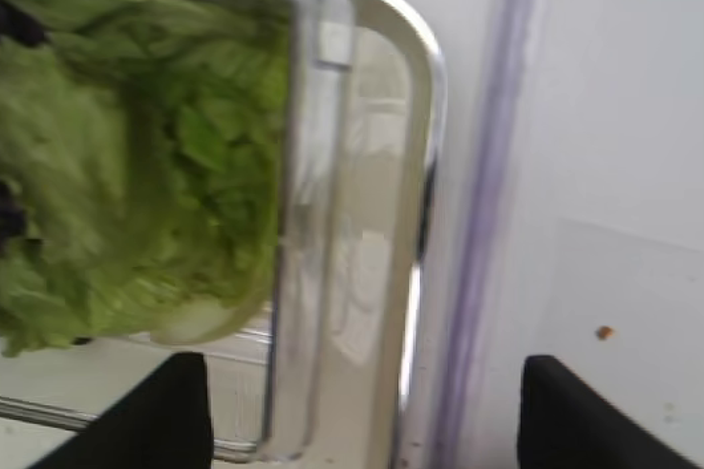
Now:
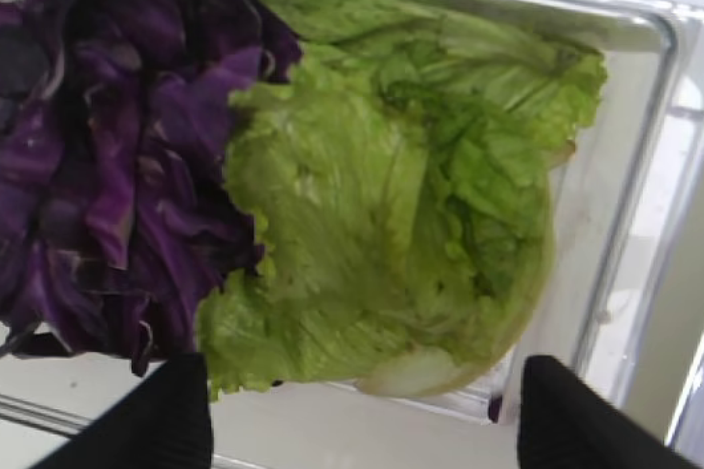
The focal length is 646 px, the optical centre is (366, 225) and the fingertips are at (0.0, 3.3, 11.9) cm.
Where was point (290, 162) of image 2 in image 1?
[26, 133]
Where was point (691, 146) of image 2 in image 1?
[342, 92]
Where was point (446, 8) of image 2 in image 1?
out of view
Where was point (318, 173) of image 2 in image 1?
[46, 139]
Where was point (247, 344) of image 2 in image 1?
[35, 303]
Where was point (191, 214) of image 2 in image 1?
out of view
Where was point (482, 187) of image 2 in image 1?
[200, 144]
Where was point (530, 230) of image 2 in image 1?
[250, 178]
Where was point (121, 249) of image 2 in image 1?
out of view
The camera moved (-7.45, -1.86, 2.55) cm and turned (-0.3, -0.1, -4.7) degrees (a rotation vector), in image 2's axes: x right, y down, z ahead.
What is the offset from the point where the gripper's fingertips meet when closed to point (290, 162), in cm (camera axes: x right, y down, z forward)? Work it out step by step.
Match in image 1: (26, 133)
Lens distortion: small
Without the rotation = (26, 133) rotated by (0.3, 0.1, 4.7) degrees = (36, 102)
Parallax in x = 36 − 290 = -254 px
Pixels from centre = 36 − 366 = -330 px
Depth = (focal length × move right − pixels from centre × move ahead) / parallax = (646 × (-7.45) − (-330) × 2.55) / (-254) = (-4812.7 − (-841.5)) / (-254) = -3971.2 / (-254) = 15.6 cm
Right of the camera = (x − centre x) × depth / focal length = (290 − 366) × 15.6 / 646 = -1.8 cm
Down from the camera = (y − centre y) × depth / focal length = (162 − 225) × 15.6 / 646 = -1.5 cm
From the fingertips = (right, down, depth) − fingertips = (-1.8, -1.5, 15.6) − (0.0, 3.3, 11.9) = (-1.8, -4.8, 3.7) cm
Would the fingertips close on that exact spot? no
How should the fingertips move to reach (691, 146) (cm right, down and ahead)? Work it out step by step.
Match in image 1: (342, 92)
Lens distortion: small
Without the rotation = (342, 92) rotated by (0.3, 0.1, 4.7) degrees = (354, 87)
Parallax in x = 354 − 691 = -337 px
Pixels from centre = 354 − 366 = -12 px
Depth = (focal length × move right − pixels from centre × move ahead) / parallax = (646 × (-7.45) − (-12) × 2.55) / (-337) = (-4812.7 − (-30.6)) / (-337) = -4782.1 / (-337) = 14.2 cm
Right of the camera = (x − centre x) × depth / focal length = (691 − 366) × 14.2 / 646 = 7.1 cm
Down from the camera = (y − centre y) × depth / focal length = (146 − 225) × 14.2 / 646 = -1.7 cm
From the fingertips = (right, down, depth) − fingertips = (7.1, -1.7, 14.2) − (0.0, 3.3, 11.9) = (7.1, -5.0, 2.3) cm
Would the fingertips close on that exact spot? no
